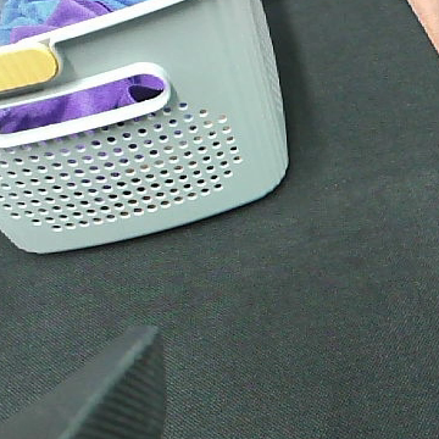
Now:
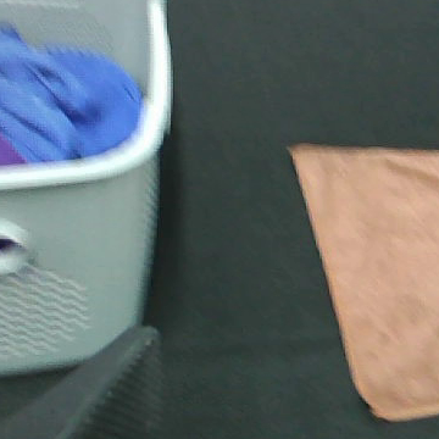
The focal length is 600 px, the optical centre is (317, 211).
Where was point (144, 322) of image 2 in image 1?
[293, 163]
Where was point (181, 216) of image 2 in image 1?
[303, 69]
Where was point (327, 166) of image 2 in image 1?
out of view
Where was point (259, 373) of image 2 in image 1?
[409, 184]
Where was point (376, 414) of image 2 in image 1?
out of view
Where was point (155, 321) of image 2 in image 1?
[302, 160]
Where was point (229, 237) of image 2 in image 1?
[353, 76]
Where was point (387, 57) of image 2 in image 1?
out of view
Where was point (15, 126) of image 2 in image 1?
hidden
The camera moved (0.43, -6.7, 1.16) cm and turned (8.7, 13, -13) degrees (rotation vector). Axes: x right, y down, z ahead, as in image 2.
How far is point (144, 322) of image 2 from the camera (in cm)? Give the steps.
In image 1: (293, 163)
Lens distortion: small
Corrected for the turn = (293, 163) rotated by (-8.7, -13, 13) degrees = (156, 234)
Shift in y = 234 − 322 = -88 px
Pixels from centre = 234 − 211 = 23 px
Depth = (focal length × move down − pixels from centre × move ahead) ÷ shift = (600 × (-6.7) − 23 × 1.16) ÷ (-88) = (-4020 − 26.68) ÷ (-88) = -4046.68 ÷ (-88) = 46.0 cm
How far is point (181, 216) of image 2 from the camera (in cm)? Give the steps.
In image 1: (303, 69)
Lens distortion: small
Corrected for the turn = (303, 69) rotated by (-8.7, -13, 13) degrees = (189, 145)
Shift in y = 145 − 216 = -71 px
Pixels from centre = 145 − 211 = -66 px
Depth = (focal length × move down − pixels from centre × move ahead) ÷ shift = (600 × (-6.7) − (-66) × 1.16) ÷ (-71) = (-4020 − (-76.56)) ÷ (-71) = -3943.44 ÷ (-71) = 55.5 cm
